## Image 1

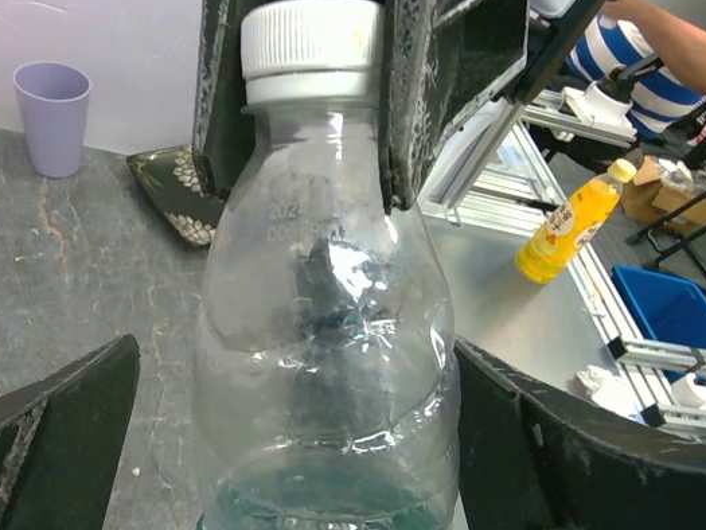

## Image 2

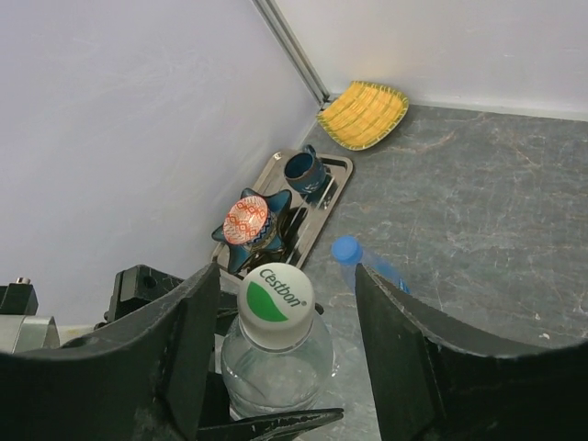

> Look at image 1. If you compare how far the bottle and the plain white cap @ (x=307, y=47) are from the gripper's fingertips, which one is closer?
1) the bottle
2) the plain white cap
1
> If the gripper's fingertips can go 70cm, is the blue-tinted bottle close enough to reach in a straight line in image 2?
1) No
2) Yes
2
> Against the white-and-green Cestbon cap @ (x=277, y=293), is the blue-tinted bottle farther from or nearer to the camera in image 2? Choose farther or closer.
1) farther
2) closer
1
